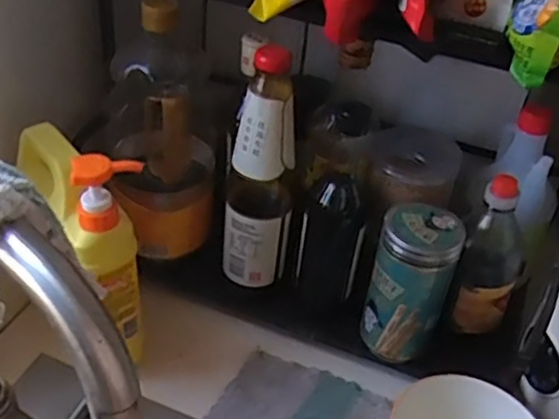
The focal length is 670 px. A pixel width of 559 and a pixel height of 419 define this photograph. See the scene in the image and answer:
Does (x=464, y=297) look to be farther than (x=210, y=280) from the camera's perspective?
No

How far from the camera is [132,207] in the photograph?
682mm

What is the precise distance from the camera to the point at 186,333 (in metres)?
0.74

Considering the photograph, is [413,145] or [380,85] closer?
[413,145]

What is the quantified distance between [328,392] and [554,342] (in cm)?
22.1

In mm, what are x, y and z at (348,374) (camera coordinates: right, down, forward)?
(73, 174, 700)

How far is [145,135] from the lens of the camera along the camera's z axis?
64.6 cm

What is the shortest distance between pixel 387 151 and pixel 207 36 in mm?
265

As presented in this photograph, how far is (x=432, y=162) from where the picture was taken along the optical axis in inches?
25.56

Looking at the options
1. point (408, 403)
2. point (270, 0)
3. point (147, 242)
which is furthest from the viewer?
point (147, 242)

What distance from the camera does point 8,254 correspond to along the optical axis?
0.969ft

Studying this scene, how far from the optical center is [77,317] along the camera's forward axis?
28.3cm

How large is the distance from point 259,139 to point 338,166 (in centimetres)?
9.8

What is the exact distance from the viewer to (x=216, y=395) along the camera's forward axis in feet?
2.14

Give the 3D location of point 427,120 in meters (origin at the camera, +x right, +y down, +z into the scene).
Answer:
(0.168, -0.101, 0.757)

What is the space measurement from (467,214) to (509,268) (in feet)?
0.22

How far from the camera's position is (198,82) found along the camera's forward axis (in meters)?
0.79

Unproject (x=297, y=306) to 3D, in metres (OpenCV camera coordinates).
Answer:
(0.019, 0.104, 0.710)

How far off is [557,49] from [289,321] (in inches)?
14.71

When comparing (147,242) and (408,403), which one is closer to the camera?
(408,403)

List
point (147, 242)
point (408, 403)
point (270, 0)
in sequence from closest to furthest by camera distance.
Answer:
point (270, 0) < point (408, 403) < point (147, 242)

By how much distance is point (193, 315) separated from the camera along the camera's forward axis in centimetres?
74.7

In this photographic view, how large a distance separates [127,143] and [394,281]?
288 mm
